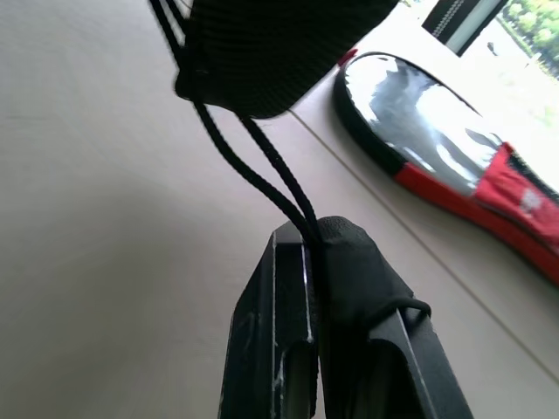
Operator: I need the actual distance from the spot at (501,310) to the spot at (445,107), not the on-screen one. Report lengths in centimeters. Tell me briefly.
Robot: 22.4 cm or so.
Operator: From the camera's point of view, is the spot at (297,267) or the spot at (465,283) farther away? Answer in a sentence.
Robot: The spot at (465,283) is more distant.
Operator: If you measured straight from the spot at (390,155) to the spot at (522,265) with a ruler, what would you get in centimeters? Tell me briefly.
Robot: Approximately 13.5 cm.
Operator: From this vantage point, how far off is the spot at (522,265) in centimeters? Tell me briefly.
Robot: 26.5 cm from the camera.
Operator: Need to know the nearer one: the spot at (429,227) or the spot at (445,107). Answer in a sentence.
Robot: The spot at (429,227) is in front.
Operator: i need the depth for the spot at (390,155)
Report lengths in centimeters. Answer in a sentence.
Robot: The camera is 26.2 cm from the spot at (390,155).
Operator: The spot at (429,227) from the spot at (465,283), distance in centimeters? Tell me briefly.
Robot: Estimated: 4.4 cm.
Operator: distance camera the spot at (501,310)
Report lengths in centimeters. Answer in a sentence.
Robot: It's 22.3 cm away.
